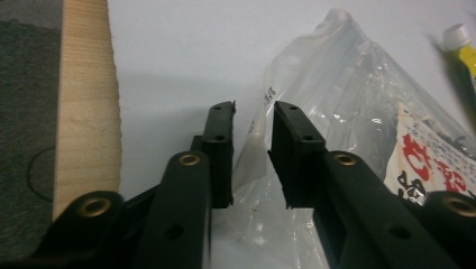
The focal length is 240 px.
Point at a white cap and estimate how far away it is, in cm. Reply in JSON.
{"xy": [457, 39], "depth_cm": 25.6}
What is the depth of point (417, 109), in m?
0.193
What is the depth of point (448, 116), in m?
0.222
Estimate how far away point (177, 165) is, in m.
0.067
